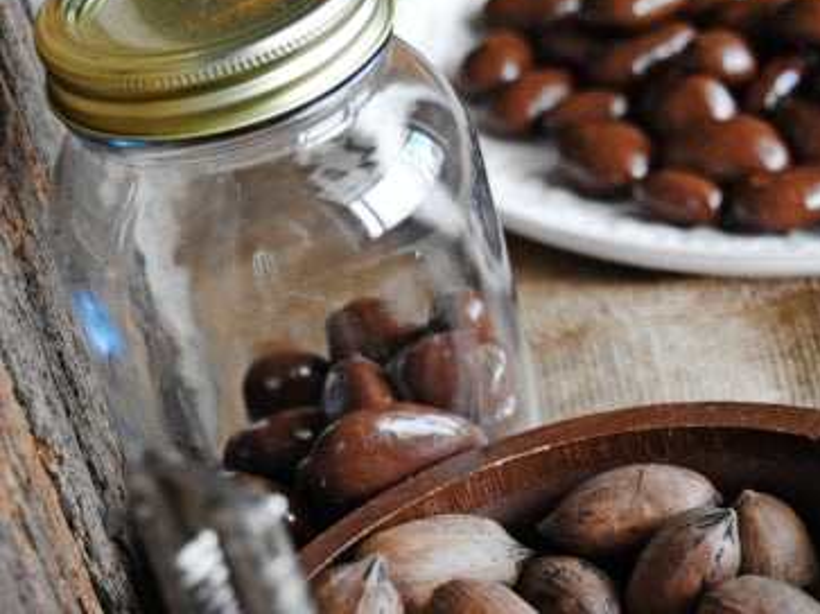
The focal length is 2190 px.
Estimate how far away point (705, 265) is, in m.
0.583
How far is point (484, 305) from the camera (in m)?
0.505
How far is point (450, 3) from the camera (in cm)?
72.7
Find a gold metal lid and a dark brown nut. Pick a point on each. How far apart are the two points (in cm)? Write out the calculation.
Gold metal lid: pixel (213, 21), depth ≈ 43.5 cm
Dark brown nut: pixel (380, 450), depth ≈ 45.2 cm
Difference across the image ≈ 9.3 cm
Depth difference = 45.2 - 43.5 = 1.7 cm
Distance = √(difference across the image² + depth difference²) = √(9.3² + 1.7²) = 9.5 cm
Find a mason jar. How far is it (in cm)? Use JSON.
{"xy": [276, 211], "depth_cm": 46.8}
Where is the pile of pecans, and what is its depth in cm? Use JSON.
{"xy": [794, 80], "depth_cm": 64.2}
